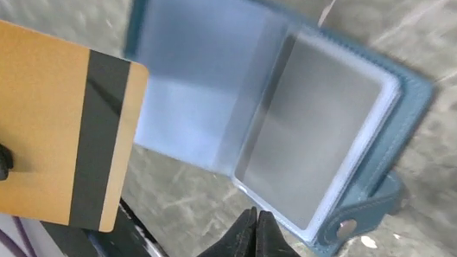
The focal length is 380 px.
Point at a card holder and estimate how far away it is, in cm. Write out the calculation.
Position in the image: (281, 106)
Edges: (126, 47), (399, 179)
Apparent size = √((399 - 126)² + (179 - 47)²) = 303 px
Real size ≈ 15.4 cm
Depth = focal length · real size / apparent size = 380 · 15.4 / 303 = 19.3 cm
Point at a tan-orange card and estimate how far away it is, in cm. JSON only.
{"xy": [57, 93], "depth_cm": 12.7}
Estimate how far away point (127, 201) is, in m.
0.308
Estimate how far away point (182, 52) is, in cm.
18.8
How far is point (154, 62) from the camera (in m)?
0.191
